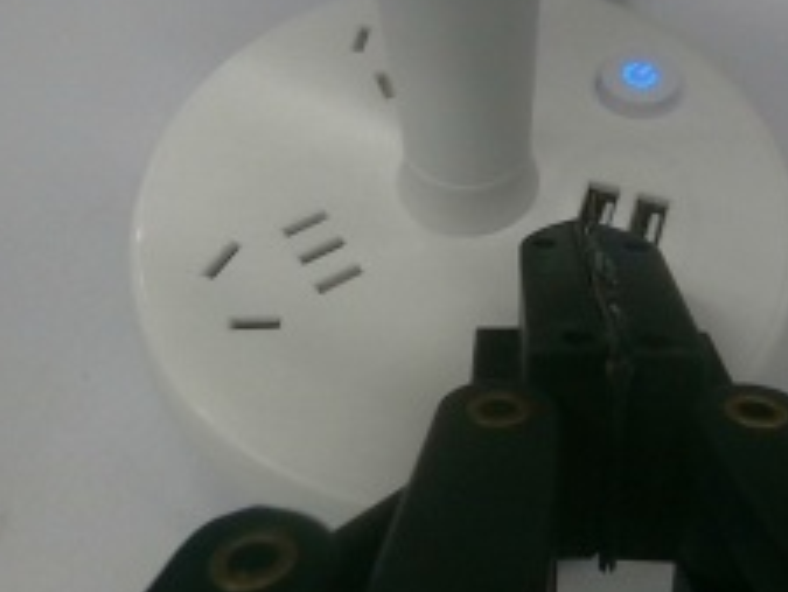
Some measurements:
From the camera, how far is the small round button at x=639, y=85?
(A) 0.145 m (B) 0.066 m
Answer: A
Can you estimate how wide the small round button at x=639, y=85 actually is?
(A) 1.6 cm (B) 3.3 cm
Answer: A
